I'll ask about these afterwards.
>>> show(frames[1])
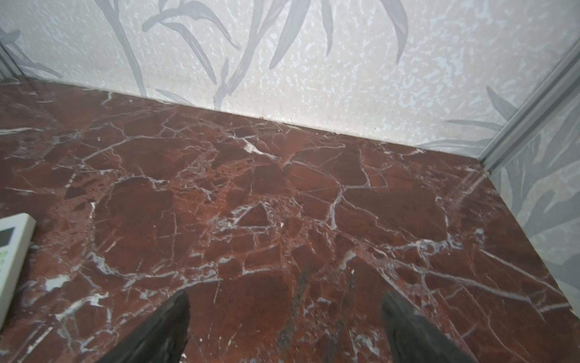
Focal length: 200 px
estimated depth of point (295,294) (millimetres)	223
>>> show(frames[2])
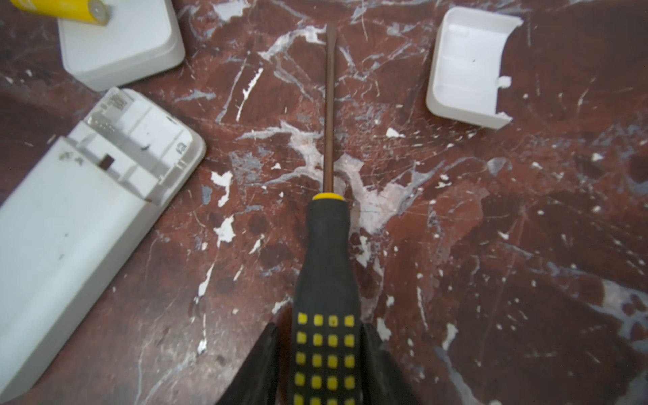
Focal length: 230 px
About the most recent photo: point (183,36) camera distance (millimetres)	133
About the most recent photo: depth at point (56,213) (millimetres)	96
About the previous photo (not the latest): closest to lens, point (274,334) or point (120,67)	point (274,334)
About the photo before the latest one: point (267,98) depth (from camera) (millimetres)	464
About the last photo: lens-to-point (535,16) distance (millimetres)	129
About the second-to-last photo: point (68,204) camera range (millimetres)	283
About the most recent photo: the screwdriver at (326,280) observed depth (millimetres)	82
